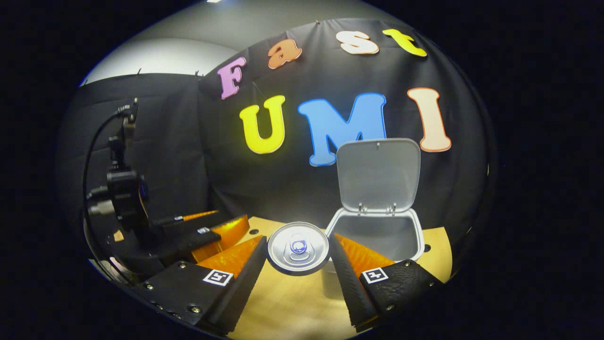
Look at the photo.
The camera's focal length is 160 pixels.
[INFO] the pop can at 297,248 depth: 4.7 in
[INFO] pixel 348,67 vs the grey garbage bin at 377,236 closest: the grey garbage bin at 377,236
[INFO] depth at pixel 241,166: 30.4 in
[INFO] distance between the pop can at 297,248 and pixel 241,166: 28.8 in
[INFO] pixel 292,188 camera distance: 27.6 in
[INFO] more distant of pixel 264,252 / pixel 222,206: pixel 222,206
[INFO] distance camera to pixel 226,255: 3.7 in
